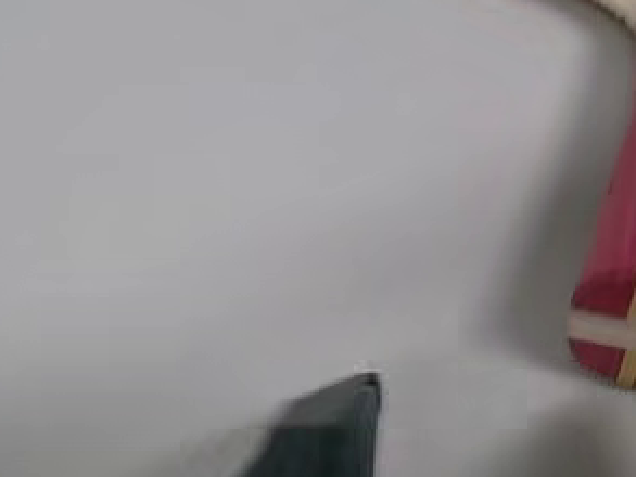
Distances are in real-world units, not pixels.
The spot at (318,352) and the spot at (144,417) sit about 2.7 cm from each other.
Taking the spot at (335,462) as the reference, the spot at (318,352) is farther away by 5.5 cm.
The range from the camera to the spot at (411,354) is 13.0 cm.
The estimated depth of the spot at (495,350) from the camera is 13.0 cm.
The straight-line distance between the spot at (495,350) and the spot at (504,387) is 0.7 cm.
